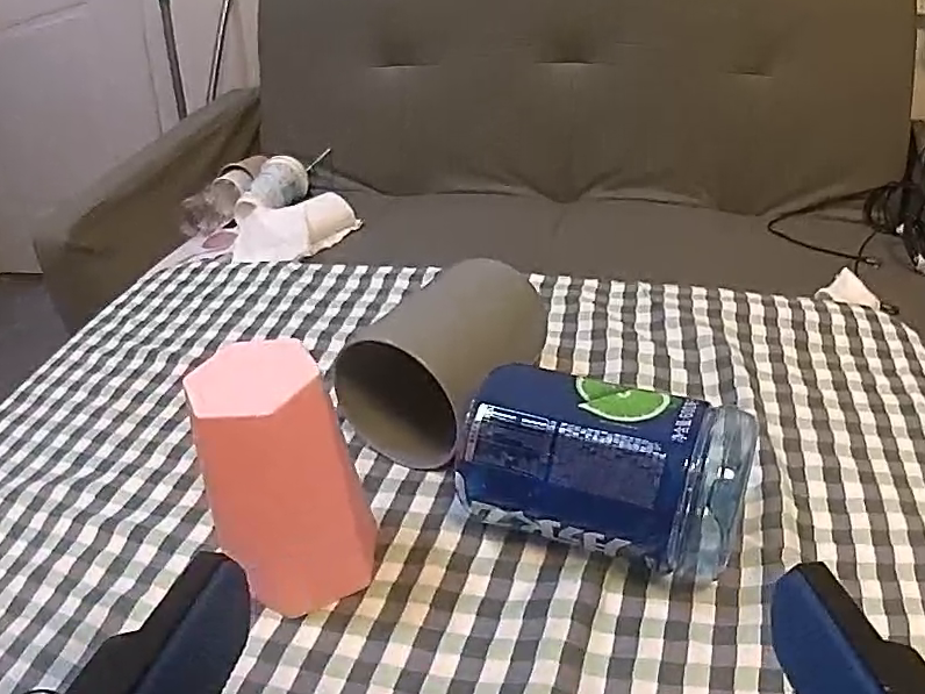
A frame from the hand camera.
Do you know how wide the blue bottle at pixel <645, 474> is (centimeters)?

It's about 6.4 cm across.

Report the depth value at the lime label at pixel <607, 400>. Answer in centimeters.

Estimated at 27.7 cm.

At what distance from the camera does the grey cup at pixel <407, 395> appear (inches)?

About 14.7 in.

